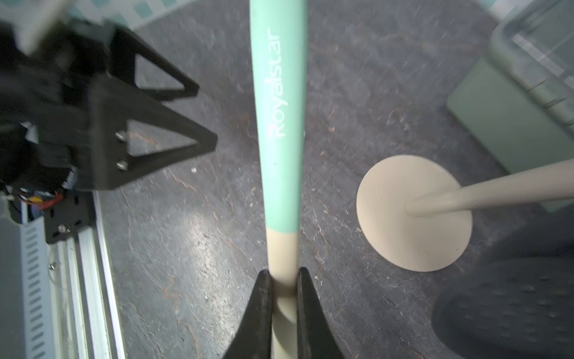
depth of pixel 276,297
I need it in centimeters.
Approximately 8.3 cm
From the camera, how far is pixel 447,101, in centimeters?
Approximately 29.9 cm
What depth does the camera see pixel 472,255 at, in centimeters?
Approximately 25.0 cm
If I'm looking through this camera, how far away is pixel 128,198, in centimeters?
Approximately 31.4 cm
